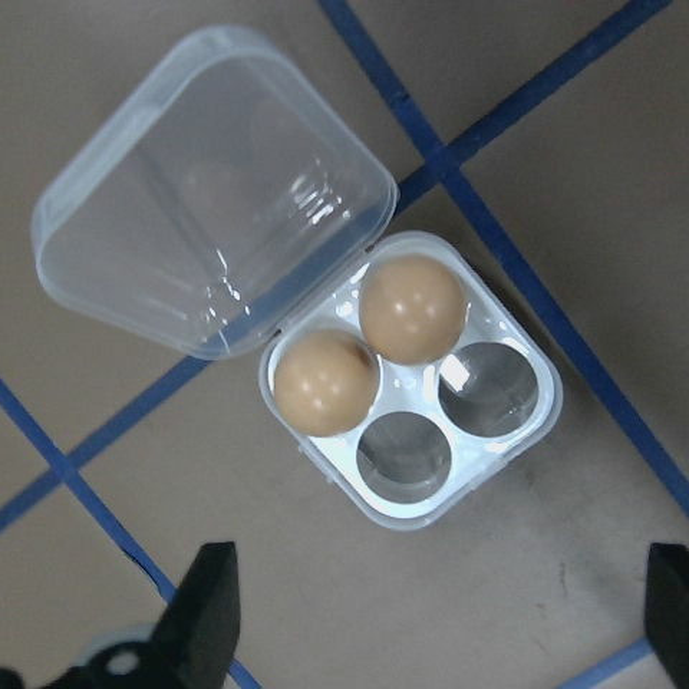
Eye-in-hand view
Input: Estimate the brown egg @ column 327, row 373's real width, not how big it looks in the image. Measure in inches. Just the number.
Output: 1.6
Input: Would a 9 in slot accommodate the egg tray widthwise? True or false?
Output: true
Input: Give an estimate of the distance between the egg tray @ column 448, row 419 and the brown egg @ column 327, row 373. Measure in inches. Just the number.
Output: 2.3
